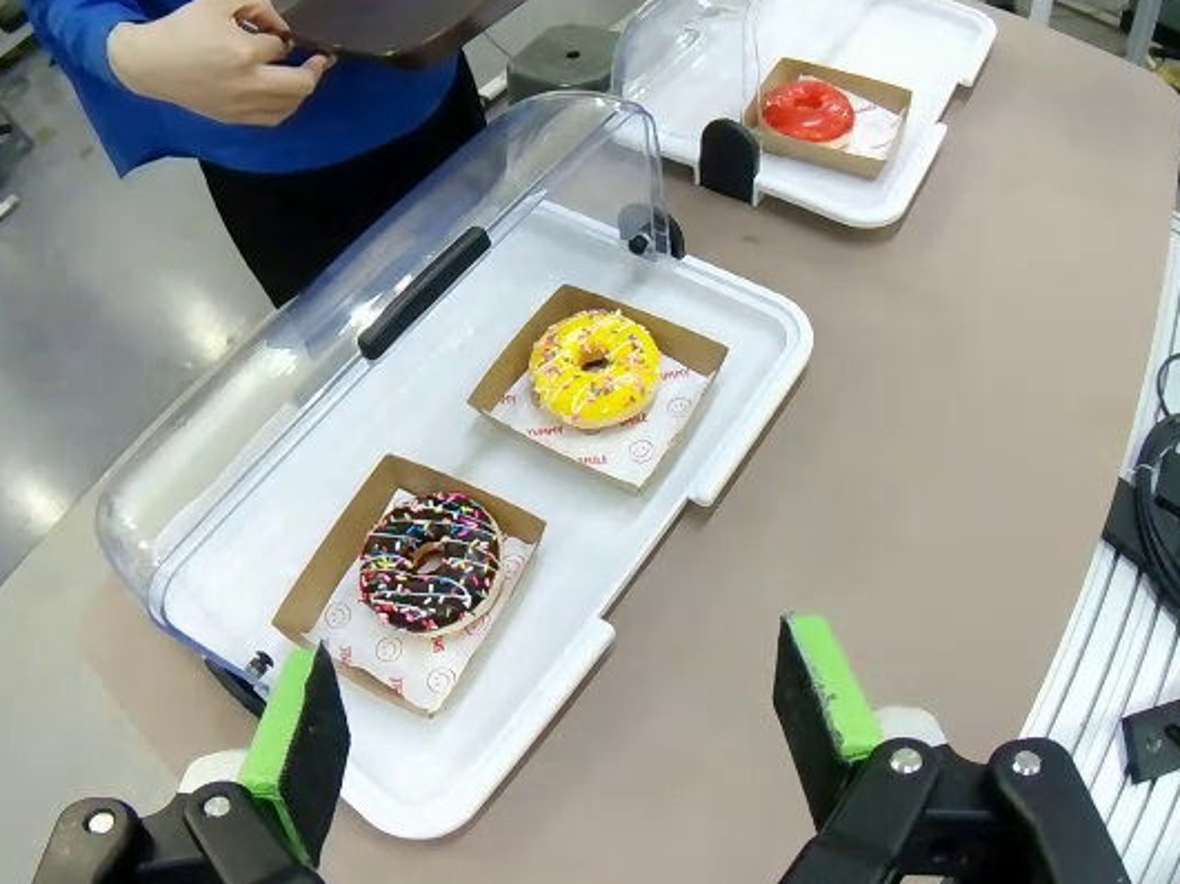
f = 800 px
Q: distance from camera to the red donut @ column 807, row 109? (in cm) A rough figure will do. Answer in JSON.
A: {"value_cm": 69}
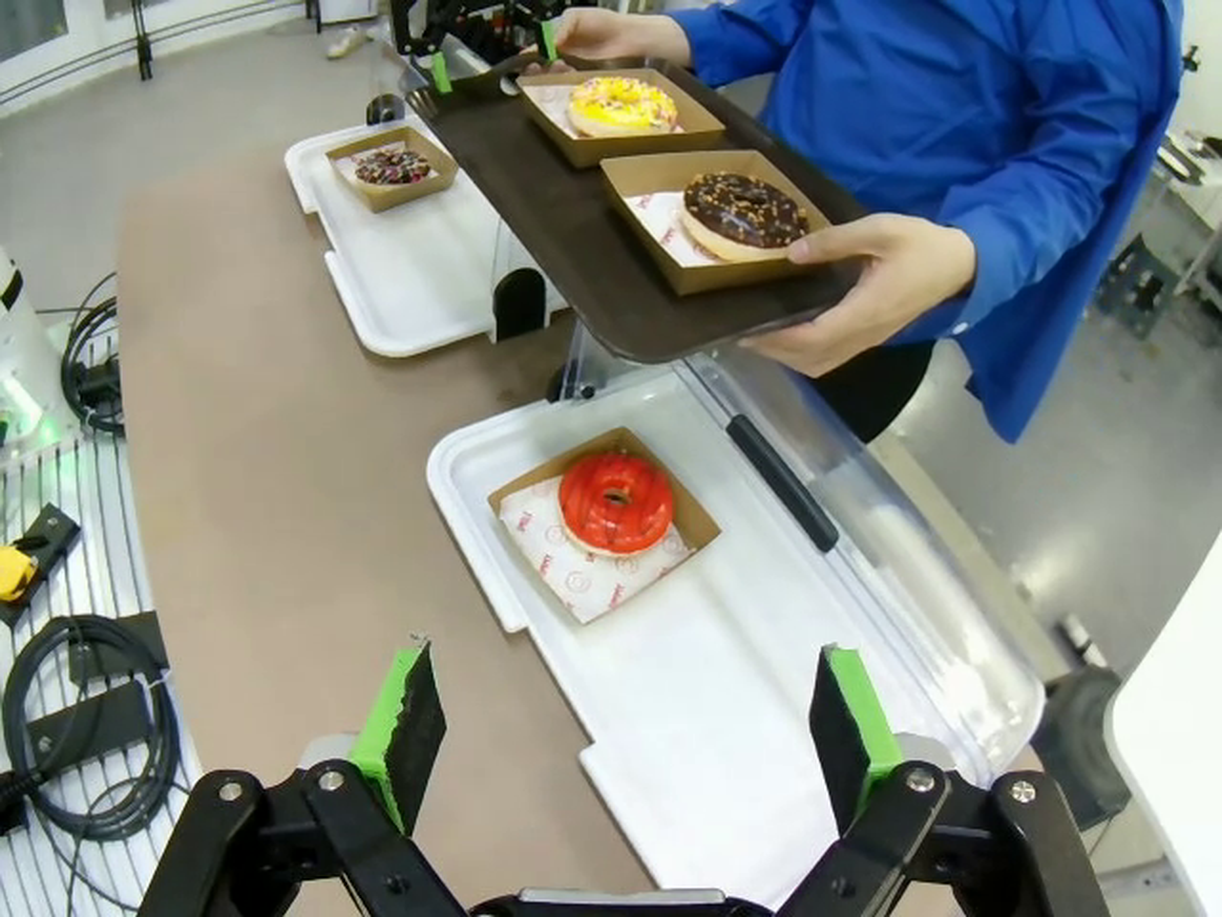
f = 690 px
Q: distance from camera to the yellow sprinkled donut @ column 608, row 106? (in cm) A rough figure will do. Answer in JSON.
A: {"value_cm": 50}
